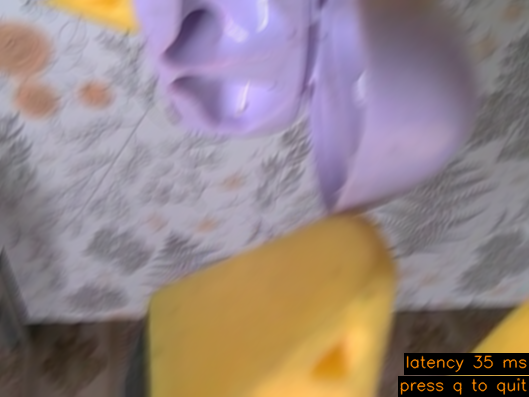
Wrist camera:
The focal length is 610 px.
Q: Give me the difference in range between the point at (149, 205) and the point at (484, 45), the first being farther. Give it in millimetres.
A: about 89 mm
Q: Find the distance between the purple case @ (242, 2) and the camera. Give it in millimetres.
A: about 67 mm
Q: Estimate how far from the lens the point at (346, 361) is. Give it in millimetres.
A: about 73 mm
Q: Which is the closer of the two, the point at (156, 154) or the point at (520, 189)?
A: the point at (156, 154)
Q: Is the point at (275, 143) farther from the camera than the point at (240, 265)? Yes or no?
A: yes
